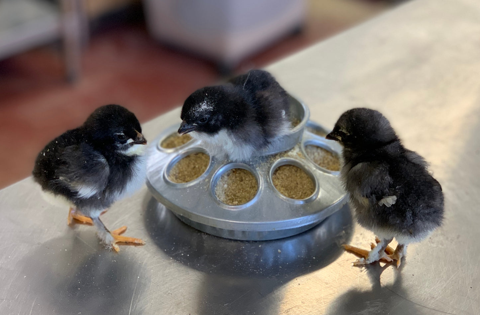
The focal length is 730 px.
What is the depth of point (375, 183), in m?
0.456
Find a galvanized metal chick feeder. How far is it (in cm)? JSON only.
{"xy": [266, 198], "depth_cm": 48.8}
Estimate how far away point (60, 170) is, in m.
0.468
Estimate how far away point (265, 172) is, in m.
0.501
